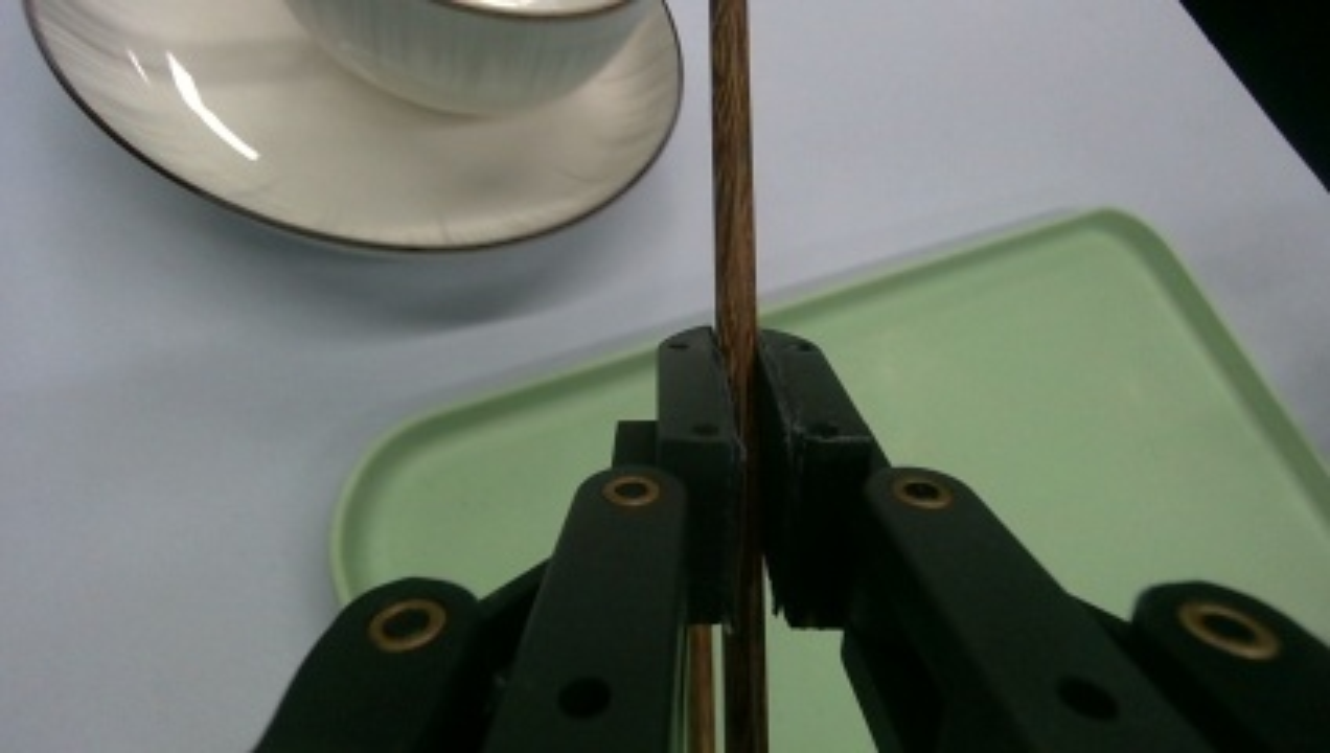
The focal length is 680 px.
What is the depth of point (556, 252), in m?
0.23
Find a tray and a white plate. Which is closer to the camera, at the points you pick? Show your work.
Tray: pixel (1046, 371), depth: about 28.0 cm
White plate: pixel (202, 76), depth: about 20.2 cm
Depths: 20.2 < 28.0
Answer: white plate
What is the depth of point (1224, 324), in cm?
31.7
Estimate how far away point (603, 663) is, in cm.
5.2
